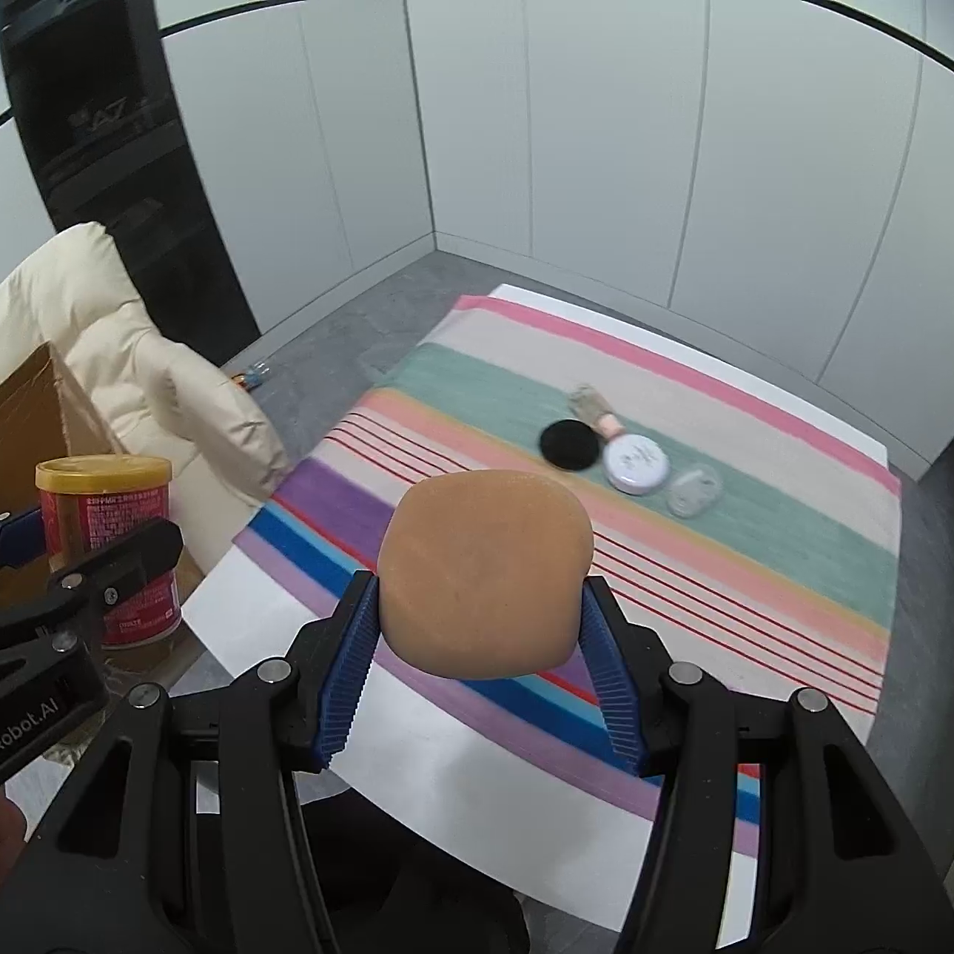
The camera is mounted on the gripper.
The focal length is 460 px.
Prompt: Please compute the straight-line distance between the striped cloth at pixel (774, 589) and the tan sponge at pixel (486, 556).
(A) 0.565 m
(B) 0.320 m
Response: (B) 0.320 m

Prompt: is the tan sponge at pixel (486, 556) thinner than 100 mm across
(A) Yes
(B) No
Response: (A) Yes

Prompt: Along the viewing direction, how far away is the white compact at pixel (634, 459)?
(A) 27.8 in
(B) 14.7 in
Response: (B) 14.7 in

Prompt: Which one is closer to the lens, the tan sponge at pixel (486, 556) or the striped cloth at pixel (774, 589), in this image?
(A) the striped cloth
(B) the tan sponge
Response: (B) the tan sponge

